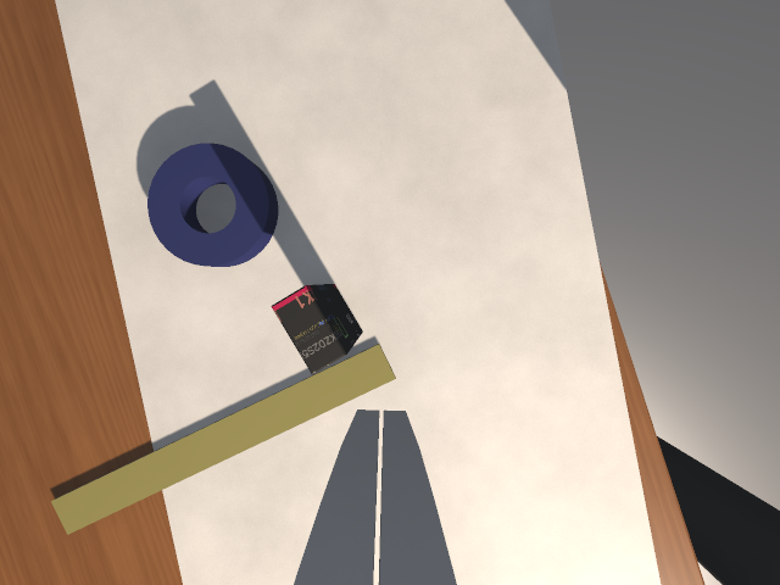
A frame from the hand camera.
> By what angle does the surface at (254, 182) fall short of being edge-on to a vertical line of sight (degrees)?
89
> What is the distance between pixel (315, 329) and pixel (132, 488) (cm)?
19
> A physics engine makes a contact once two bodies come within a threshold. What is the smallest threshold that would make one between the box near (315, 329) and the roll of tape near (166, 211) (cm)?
4
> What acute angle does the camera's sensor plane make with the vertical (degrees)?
88
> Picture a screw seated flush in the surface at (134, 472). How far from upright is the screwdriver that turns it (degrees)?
0
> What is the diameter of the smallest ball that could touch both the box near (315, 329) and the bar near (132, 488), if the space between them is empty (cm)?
1
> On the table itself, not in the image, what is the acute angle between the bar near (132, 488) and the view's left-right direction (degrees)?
26
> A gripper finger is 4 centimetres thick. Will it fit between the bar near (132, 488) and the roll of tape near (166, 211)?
yep
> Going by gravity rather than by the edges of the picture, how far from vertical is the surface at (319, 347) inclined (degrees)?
90
